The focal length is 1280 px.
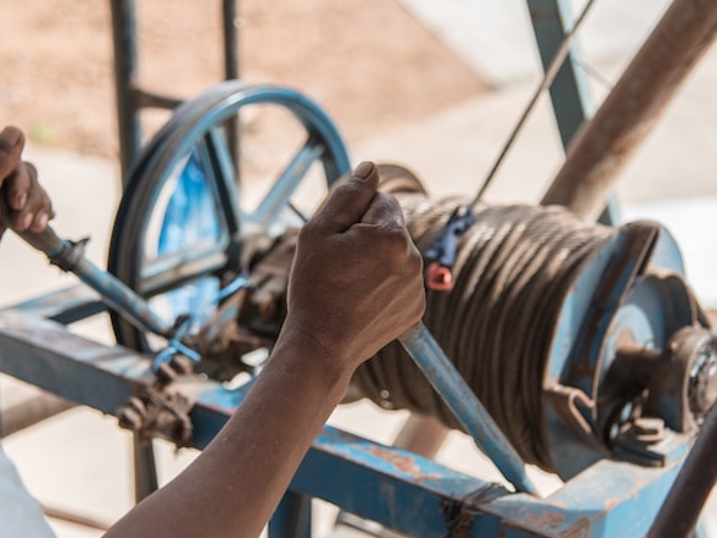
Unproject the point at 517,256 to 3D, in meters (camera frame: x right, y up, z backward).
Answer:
(0.26, 0.02, -2.09)

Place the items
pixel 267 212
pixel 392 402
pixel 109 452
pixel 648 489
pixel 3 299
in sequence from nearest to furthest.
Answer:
1. pixel 648 489
2. pixel 392 402
3. pixel 267 212
4. pixel 109 452
5. pixel 3 299

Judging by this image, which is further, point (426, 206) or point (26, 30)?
point (26, 30)

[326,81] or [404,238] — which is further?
[326,81]

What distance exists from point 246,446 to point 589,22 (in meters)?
8.90

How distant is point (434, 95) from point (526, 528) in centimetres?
754

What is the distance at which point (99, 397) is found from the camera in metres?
2.19

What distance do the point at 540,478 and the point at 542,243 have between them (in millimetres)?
2584

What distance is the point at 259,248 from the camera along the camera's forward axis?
270cm

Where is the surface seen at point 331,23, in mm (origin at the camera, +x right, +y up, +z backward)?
(-219, 1962, -10261)

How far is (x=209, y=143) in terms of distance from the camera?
268 centimetres

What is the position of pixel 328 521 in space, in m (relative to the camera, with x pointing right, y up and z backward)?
(-0.10, -0.86, -4.38)

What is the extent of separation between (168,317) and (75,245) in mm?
905

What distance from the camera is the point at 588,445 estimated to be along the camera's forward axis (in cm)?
202

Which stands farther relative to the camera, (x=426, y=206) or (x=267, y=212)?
(x=267, y=212)

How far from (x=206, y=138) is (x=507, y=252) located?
82cm

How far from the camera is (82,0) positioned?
10.3m

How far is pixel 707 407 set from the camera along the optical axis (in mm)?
2073

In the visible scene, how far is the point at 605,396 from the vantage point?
2.07m

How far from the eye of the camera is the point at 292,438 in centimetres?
120

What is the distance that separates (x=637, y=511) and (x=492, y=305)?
411 mm

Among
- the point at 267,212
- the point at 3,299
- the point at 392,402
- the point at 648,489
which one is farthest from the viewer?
the point at 3,299

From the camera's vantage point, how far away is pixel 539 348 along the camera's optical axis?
199cm
